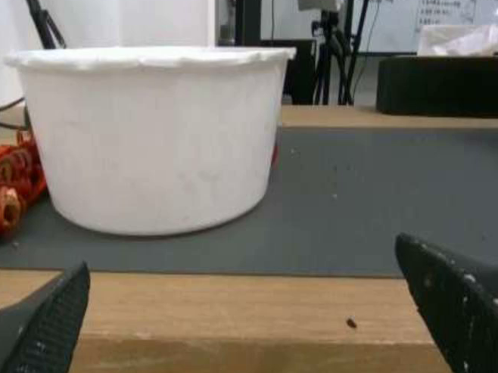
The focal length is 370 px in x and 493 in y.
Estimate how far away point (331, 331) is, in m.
0.172
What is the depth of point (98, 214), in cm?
24.6
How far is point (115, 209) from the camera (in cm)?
24.0
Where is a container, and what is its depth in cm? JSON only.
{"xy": [155, 136], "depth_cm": 21.8}
